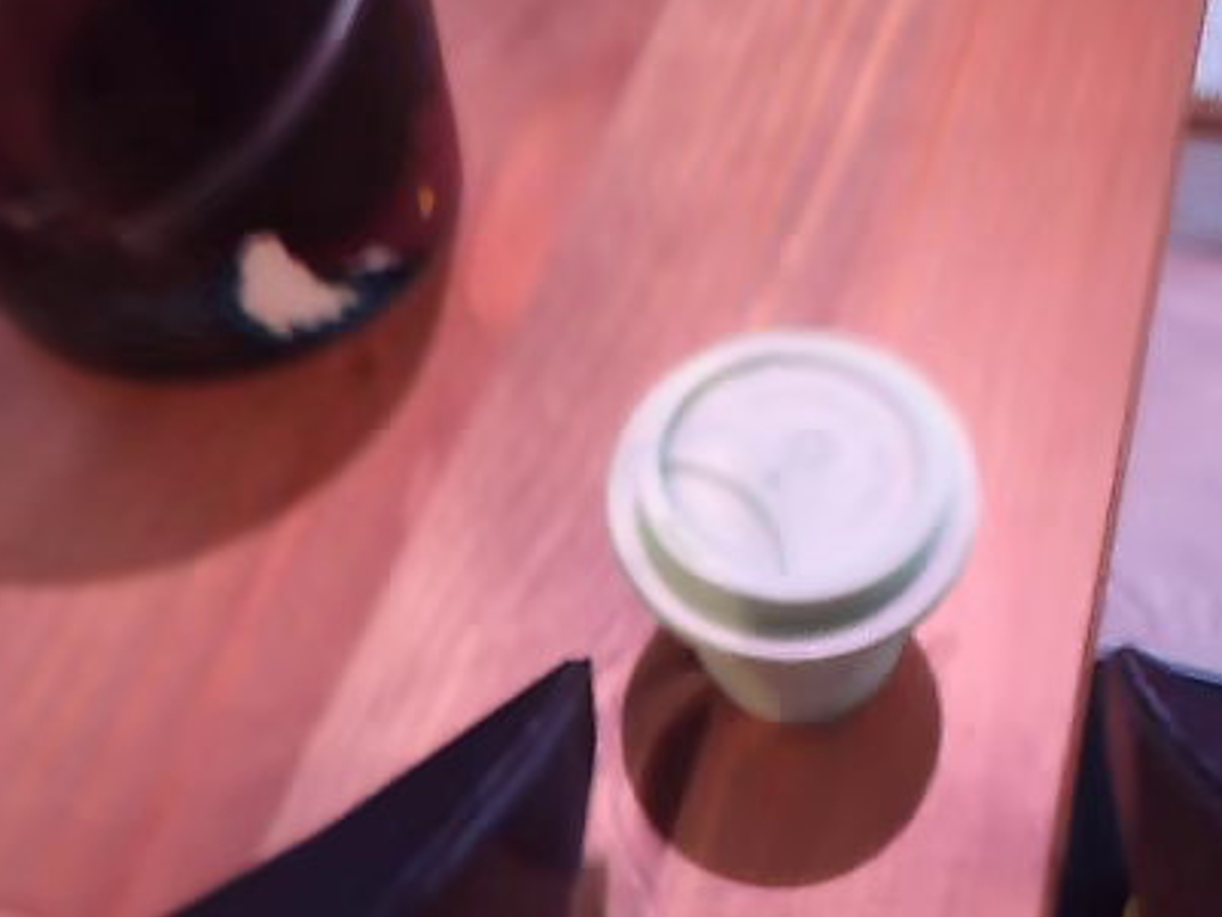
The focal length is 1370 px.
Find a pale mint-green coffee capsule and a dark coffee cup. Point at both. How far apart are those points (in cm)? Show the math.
Pale mint-green coffee capsule: at (790, 510), depth ≈ 13.1 cm
Dark coffee cup: at (114, 74), depth ≈ 13.8 cm
Difference across the image ≈ 8.0 cm
Depth difference = 13.8 − 13.1 = 0.7 cm
Distance = √(difference across the image² + depth difference²) = √(8.0² + 0.7²) = 8.0 cm
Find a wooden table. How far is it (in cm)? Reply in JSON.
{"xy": [842, 16], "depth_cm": 22.5}
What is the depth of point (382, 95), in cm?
16.9
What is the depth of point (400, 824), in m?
0.10
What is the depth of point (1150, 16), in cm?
22.4
